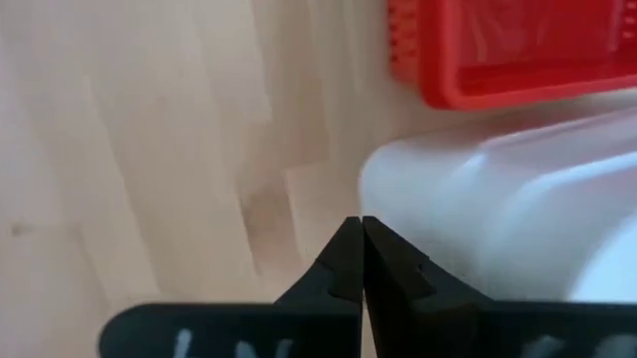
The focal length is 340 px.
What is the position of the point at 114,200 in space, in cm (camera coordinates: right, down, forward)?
(-17.7, 1.9, 29.1)

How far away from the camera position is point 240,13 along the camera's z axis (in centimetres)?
27.9

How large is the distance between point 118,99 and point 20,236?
143 millimetres

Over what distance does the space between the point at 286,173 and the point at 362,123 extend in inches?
3.51

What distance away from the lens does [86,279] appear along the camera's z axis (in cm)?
30.1

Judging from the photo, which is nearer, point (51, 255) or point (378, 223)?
point (378, 223)

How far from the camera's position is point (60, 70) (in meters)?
0.257

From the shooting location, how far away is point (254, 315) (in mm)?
34

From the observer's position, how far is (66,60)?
10.10 inches

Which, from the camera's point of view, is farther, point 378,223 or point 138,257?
point 138,257

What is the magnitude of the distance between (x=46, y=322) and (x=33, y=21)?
0.835 feet

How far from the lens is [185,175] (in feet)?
0.982

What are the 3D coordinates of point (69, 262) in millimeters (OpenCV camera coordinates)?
(-219, 74, 294)

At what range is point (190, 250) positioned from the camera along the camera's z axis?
0.318 m

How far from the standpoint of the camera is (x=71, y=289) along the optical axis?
0.987ft

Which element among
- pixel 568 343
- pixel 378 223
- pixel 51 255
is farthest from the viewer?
pixel 51 255

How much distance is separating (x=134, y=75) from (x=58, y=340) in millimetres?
254

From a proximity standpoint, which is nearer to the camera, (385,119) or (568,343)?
(568,343)

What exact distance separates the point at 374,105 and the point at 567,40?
21.0 cm

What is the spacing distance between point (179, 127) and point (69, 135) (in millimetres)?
83

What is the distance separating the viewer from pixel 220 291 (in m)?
0.334

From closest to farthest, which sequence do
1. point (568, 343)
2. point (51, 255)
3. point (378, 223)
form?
point (568, 343), point (378, 223), point (51, 255)

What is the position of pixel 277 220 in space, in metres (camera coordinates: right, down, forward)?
(-0.040, 0.041, 0.331)
